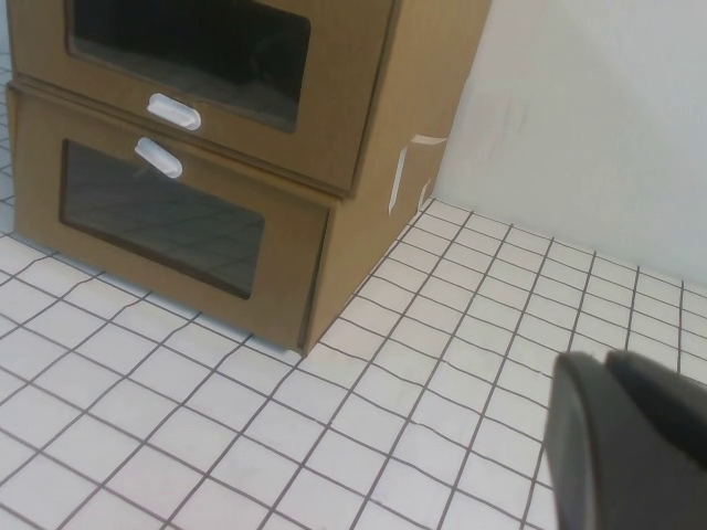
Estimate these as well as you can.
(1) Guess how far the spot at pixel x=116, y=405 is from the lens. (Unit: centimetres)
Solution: 45.7 centimetres
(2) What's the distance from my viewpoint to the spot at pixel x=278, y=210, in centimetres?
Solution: 46.6 centimetres
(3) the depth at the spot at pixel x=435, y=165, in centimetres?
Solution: 74.7 centimetres
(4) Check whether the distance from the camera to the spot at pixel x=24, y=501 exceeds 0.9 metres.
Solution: No
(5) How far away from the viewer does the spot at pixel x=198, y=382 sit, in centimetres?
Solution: 48.8 centimetres
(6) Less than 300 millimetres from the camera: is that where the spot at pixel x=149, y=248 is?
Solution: No
